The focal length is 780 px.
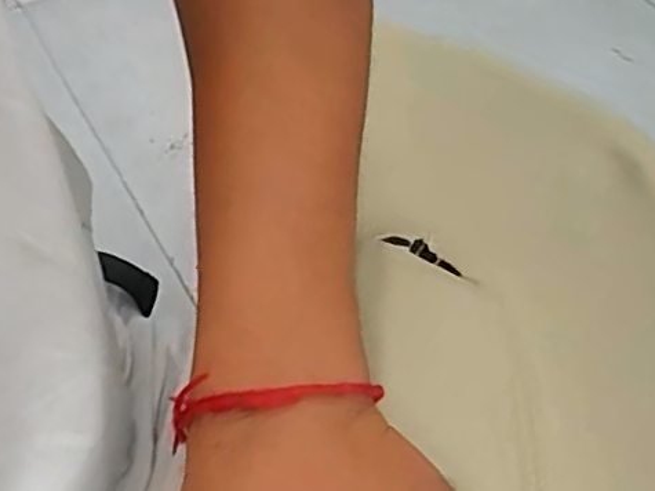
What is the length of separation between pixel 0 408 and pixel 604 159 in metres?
0.363

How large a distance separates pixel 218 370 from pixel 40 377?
56 mm

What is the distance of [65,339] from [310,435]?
3.25 inches

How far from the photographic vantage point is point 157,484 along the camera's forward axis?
0.338 metres

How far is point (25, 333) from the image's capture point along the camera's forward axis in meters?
0.235

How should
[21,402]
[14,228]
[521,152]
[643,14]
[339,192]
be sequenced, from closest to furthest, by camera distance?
[14,228], [21,402], [339,192], [521,152], [643,14]

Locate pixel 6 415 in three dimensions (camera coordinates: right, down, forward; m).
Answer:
(-0.098, 0.052, 0.241)

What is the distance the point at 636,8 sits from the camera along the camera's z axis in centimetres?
108.6

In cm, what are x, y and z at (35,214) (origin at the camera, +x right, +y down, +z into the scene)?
(-8.2, -0.9, 22.4)

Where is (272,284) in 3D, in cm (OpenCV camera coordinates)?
(-1.8, 1.3, 25.1)

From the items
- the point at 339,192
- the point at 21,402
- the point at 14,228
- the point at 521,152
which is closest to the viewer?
the point at 14,228

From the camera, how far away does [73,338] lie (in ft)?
0.823

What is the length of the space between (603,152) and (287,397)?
306 mm

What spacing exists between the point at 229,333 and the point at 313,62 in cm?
9.9

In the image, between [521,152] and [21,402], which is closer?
[21,402]

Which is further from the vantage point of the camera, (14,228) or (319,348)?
(319,348)

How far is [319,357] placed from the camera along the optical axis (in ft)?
0.805

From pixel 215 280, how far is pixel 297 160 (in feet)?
0.161

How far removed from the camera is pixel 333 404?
0.247 m

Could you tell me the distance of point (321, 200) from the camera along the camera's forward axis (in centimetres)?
26.4

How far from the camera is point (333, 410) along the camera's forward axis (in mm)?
246

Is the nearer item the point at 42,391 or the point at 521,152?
the point at 42,391

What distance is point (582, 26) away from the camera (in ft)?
3.627
